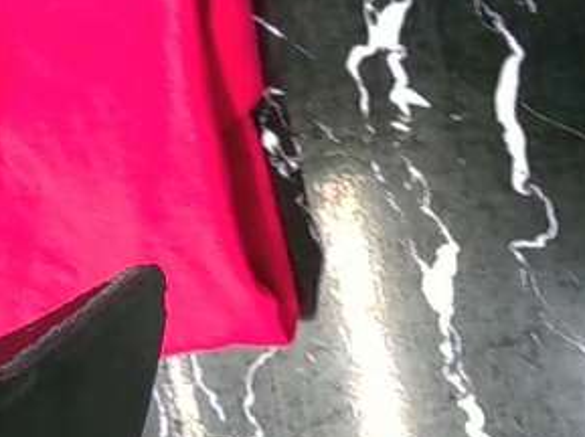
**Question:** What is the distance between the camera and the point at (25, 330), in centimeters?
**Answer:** That's 11.8 centimeters.

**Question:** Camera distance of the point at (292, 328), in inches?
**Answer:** 12.2 inches from the camera.

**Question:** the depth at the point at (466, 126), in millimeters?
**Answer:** About 278 millimeters.

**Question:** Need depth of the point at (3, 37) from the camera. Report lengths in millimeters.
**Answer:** Looks like 304 millimeters.

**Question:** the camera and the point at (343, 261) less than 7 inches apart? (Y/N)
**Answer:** N

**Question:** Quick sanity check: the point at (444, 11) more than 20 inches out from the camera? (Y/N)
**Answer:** N

